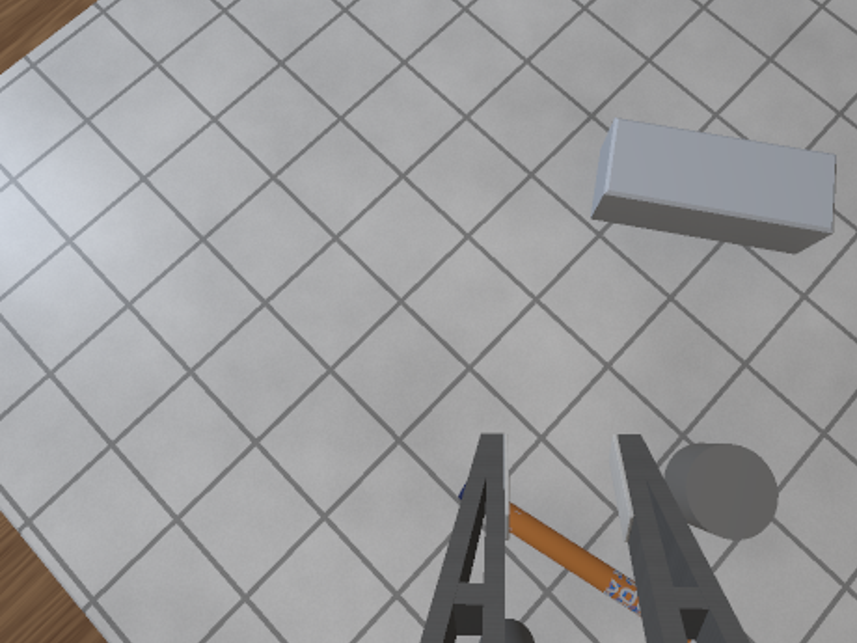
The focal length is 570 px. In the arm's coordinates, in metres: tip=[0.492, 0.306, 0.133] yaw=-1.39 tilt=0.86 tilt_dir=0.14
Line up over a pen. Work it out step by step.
Pen: at (574, 560)
Spot straight below the gripper: (517, 441)
Offset right in the picture ≈ 0.018 m
Offset up in the picture ≈ -0.037 m
Picture right, in the arm's axes = (cos(yaw), sin(yaw)) = (cos(-1.39), sin(-1.39)) = (0.180, -0.984)
Picture up, in the arm's axes = (-sin(yaw), cos(yaw)) = (0.984, 0.180)
Move = offset right × picture right + offset up × picture up = 0.018 × (0.180, -0.984) + (-0.037) × (0.984, 0.180) = (-0.033, -0.024) m
Target = tip + move = (0.492, 0.306) + (-0.033, -0.024) = (0.459, 0.282) m
Distance to move = √((-0.033)² + (-0.024)²) = 0.041 m
Lined up before moving (within 0.02 m)? 0.041 ≥ 0.02, so no
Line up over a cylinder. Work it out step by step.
Cylinder: at (723, 489)
Spot straight below the gripper: (517, 441)
Offset right in the picture ≈ 0.062 m
Offset up in the picture ≈ -0.013 m
Picture right, in the arm's axes = (cos(yaw), sin(yaw)) = (cos(-1.39), sin(-1.39)) = (0.180, -0.984)
Picture up, in the arm's axes = (-sin(yaw), cos(yaw)) = (0.984, 0.180)
Move = offset right × picture right + offset up × picture up = 0.062 × (0.180, -0.984) + (-0.013) × (0.984, 0.180) = (-0.002, -0.063) m
Target = tip + move = (0.492, 0.306) + (-0.002, -0.063) = (0.490, 0.243) m
Distance to move = √((-0.002)² + (-0.063)²) = 0.063 m
Lined up before moving (within 0.02 m)? 0.063 ≥ 0.02, so no
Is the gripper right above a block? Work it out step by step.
Block: at (714, 187)
Spot straight below the gripper: (517, 441)
Offset right in the picture ≈ 0.065 m
Offset up in the picture ≈ 0.084 m
Picture right, in the arm's axes = (cos(yaw), sin(yaw)) = (cos(-1.39), sin(-1.39)) = (0.180, -0.984)
Picture up, in the arm's axes = (-sin(yaw), cos(yaw)) = (0.984, 0.180)
Move = offset right × picture right + offset up × picture up = 0.065 × (0.180, -0.984) + 0.084 × (0.984, 0.180) = (0.094, -0.049) m
Target = tip + move = (0.492, 0.306) + (0.094, -0.049) = (0.586, 0.257) m
Distance to move = √(0.094² + (-0.049)²) = 0.106 m
Lined up (within 0.02 m)? 0.106 ≥ 0.02, so no
